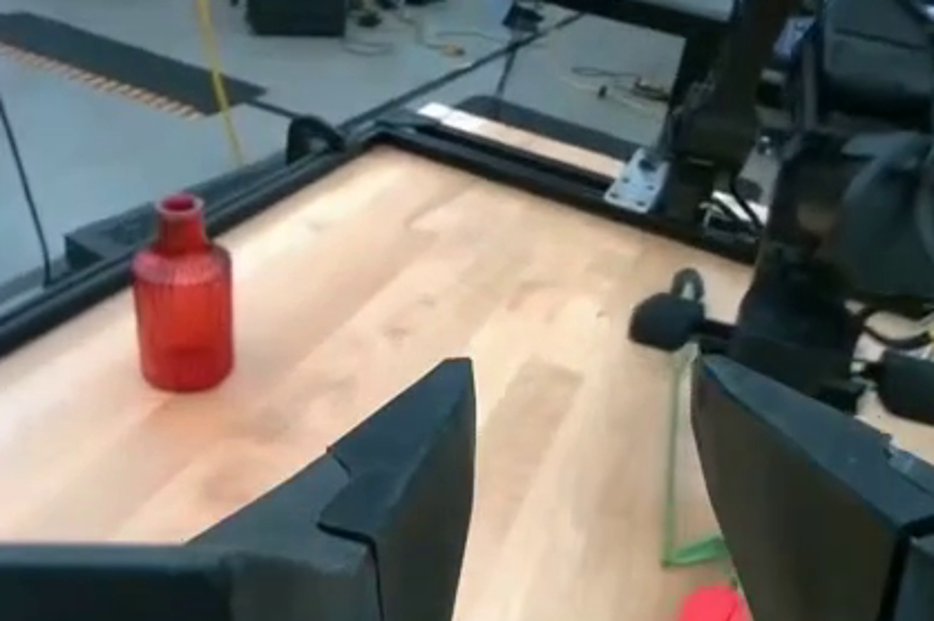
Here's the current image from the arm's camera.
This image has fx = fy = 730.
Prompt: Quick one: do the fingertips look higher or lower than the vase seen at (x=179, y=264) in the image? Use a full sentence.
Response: In the image, the fingertips appear lower than the vase seen at (x=179, y=264).

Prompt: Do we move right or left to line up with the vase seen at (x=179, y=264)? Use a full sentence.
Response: To reach the vase seen at (x=179, y=264), the hand has to go left.

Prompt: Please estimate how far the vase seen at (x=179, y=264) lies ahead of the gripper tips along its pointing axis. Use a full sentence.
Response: The gripper's remaining advance to be level with the vase seen at (x=179, y=264) is 31.8cm.

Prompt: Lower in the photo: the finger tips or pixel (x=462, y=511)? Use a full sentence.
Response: Pixel (x=462, y=511) is lower in the photo.

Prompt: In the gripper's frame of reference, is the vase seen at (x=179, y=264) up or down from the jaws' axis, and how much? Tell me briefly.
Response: It's 9.1cm down.

